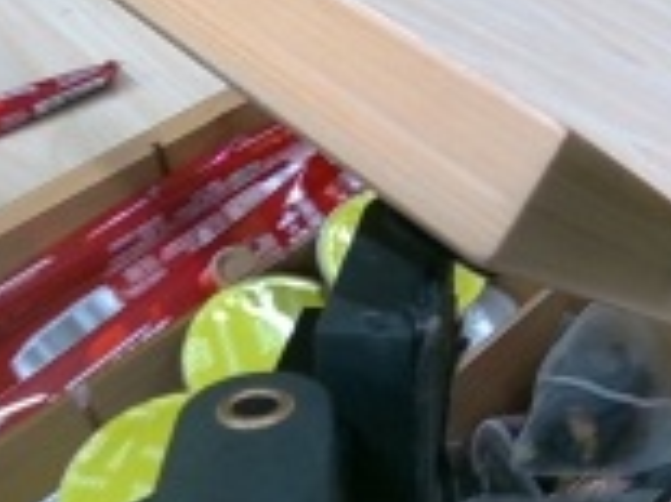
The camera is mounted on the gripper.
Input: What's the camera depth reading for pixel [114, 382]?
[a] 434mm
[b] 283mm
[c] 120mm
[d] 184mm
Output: [b] 283mm
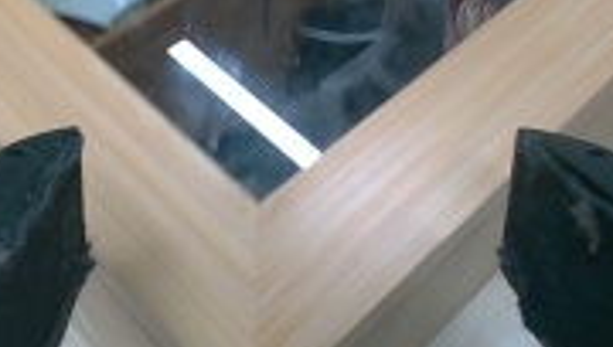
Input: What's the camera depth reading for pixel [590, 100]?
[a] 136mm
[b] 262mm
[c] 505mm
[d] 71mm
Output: [a] 136mm
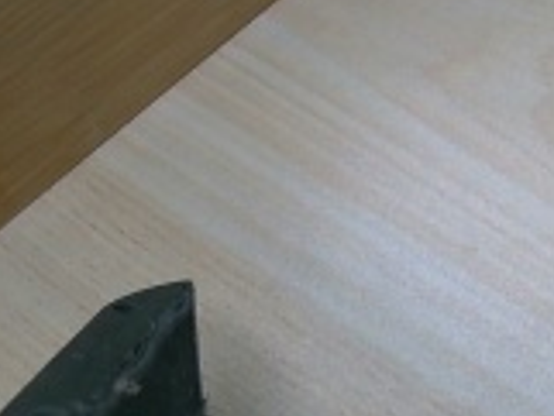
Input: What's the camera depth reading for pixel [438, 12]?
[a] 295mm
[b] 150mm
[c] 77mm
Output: [b] 150mm
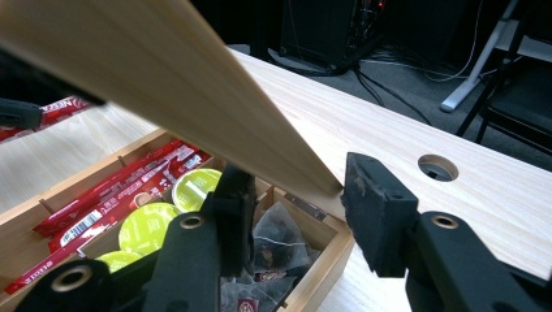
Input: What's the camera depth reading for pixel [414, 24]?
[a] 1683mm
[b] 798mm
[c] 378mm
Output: [a] 1683mm
